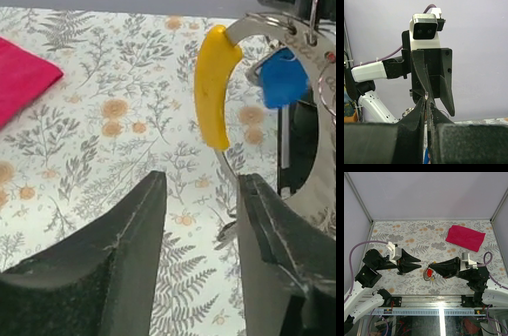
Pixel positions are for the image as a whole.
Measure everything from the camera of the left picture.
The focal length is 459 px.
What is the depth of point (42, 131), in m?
0.652
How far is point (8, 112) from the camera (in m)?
0.659
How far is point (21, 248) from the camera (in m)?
0.531
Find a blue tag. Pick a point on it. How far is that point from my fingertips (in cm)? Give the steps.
Where the fingertips would meet: pixel (198, 182), depth ≈ 14.9 cm
Blue tag: pixel (281, 78), depth ≈ 15.0 cm
Ahead = object depth - fingertip depth = 15.0 - 14.9 = 0.1 cm
Right of the fingertips ≈ 2.7 cm
Down from the fingertips ≈ -3.4 cm
Straight-line distance = √(ahead² + right² + down²) = √(0.1² + 2.7² + (-3.4)²) = 4.3 cm
